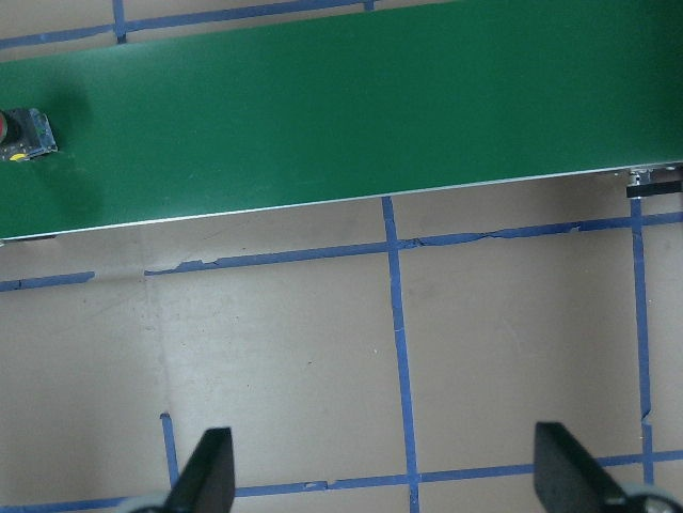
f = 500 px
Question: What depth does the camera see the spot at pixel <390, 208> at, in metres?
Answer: Approx. 0.487 m.

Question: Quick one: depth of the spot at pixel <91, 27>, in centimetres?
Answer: Approx. 48.1 cm.

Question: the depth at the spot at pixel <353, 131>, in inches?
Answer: Approx. 16.2 in.

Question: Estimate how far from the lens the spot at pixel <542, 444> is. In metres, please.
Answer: Approx. 0.138 m.

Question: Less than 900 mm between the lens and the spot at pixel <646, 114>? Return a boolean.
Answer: True

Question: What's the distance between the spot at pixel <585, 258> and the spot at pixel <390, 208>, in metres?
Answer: Approx. 0.197 m.

